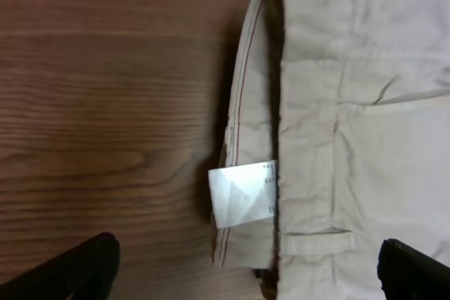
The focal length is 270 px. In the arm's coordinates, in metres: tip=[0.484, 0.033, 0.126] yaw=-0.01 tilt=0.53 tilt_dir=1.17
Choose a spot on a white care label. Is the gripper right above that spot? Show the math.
White care label: at (244, 184)
Spot straight below the gripper: (222, 210)
Gap right in the picture ~ 0.014 m
Gap up in the picture ~ 0.015 m
Picture right, in the arm's axes = (cos(yaw), sin(yaw)) = (cos(-0.01), sin(-0.01)) = (1.000, -0.010)
Picture up, in the arm's axes = (-sin(yaw), cos(yaw)) = (0.010, 1.000)
Move = gap right * picture right + gap up * picture up = 0.014 * (1.000, -0.010) + 0.015 * (0.010, 1.000) = (0.014, 0.015) m
Target = tip + move = (0.484, 0.033) + (0.014, 0.015) = (0.498, 0.048) m
Length of the move = sqrt(0.014**2 + 0.015**2) = 0.021 m
Lined up (within 0.02 m)? 0.021 >= 0.02, so no
